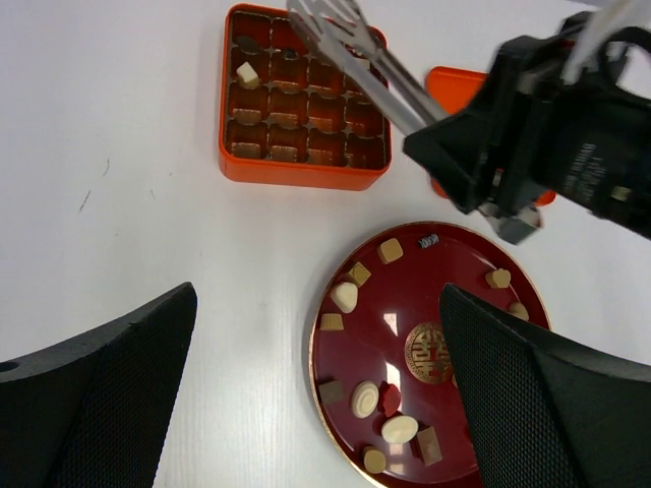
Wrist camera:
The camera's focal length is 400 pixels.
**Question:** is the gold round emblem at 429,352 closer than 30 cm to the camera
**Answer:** No

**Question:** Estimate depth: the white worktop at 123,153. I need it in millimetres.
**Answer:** ~422 mm

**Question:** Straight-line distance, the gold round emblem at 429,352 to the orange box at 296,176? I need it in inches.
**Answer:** ~9.8 in

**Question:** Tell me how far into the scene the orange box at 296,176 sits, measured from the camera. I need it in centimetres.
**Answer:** ~43.0 cm

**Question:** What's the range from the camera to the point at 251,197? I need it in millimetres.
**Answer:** ~447 mm

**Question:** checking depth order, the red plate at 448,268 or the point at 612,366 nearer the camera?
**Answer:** The point at 612,366

